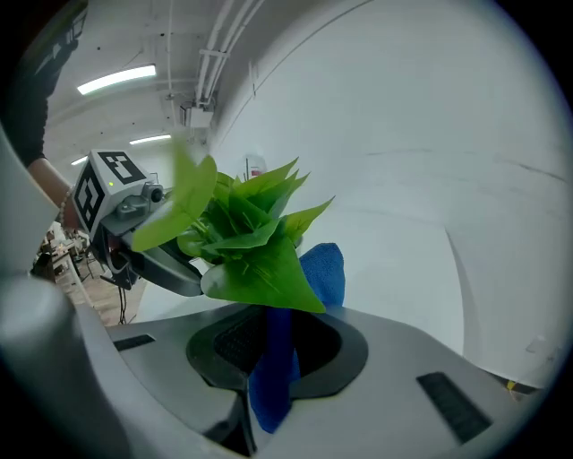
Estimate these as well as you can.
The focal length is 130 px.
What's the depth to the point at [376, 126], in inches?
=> 20.6in or so.
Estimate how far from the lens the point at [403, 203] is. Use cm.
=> I'd say 53.8cm.
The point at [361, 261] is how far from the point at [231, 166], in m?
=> Looks like 2.769m.
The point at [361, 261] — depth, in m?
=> About 0.788m.
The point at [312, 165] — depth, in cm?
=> The depth is 95.2cm.
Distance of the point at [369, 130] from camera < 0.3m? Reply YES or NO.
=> NO.
